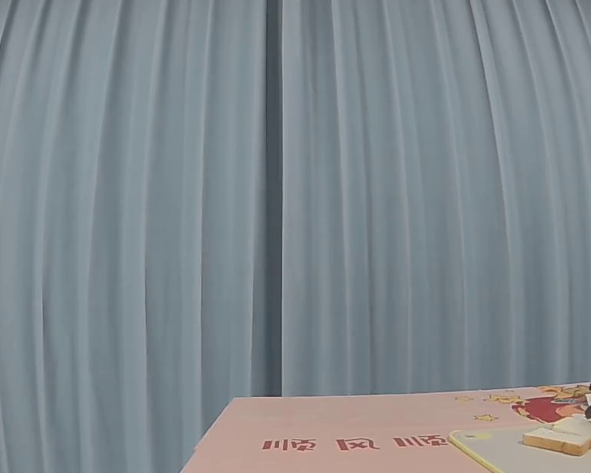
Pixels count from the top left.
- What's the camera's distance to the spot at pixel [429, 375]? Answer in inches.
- ~48.6 in
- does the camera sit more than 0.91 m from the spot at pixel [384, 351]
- yes
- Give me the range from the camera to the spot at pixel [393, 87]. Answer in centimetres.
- ~143.8 cm
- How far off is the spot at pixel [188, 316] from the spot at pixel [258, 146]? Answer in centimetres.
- ~61.8 cm
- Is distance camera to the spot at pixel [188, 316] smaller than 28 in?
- no
